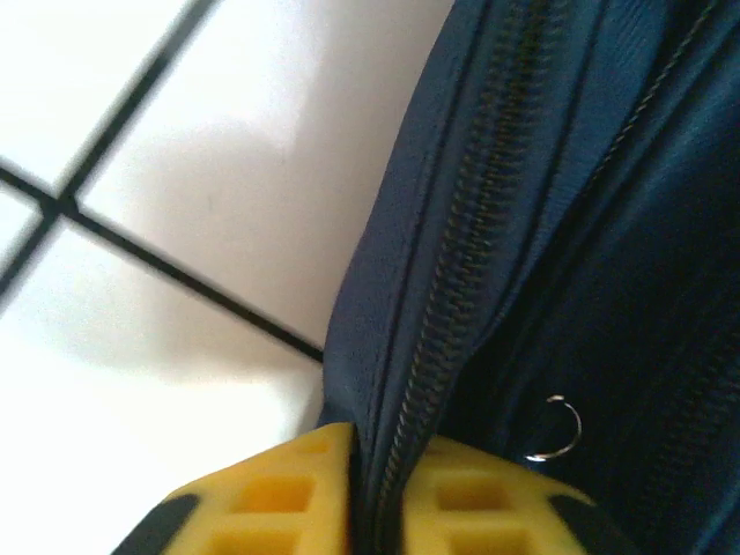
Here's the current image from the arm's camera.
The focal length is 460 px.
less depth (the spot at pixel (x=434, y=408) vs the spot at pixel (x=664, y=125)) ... the spot at pixel (x=434, y=408)
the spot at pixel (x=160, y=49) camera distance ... 89 mm
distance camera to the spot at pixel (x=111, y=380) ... 98 mm
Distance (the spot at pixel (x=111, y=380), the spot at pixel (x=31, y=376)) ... 15 mm
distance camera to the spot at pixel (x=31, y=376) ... 92 mm
